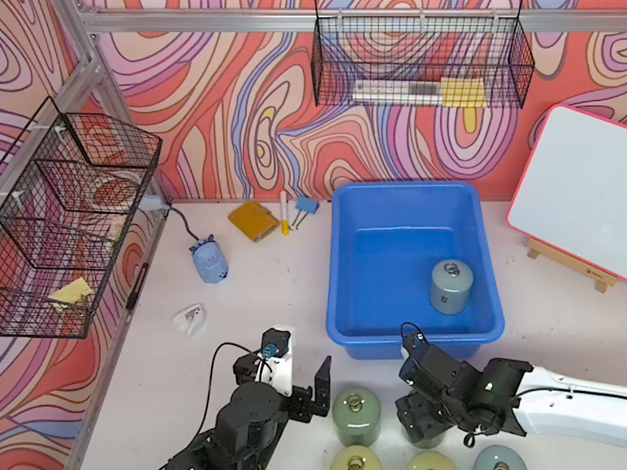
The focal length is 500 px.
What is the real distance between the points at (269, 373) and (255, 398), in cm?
6.9
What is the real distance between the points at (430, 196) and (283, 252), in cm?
35.9
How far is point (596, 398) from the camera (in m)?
0.517
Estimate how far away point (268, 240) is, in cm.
114.9
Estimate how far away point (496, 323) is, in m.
0.874
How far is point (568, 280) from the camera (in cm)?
107.9
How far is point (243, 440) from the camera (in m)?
0.566
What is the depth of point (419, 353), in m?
0.664
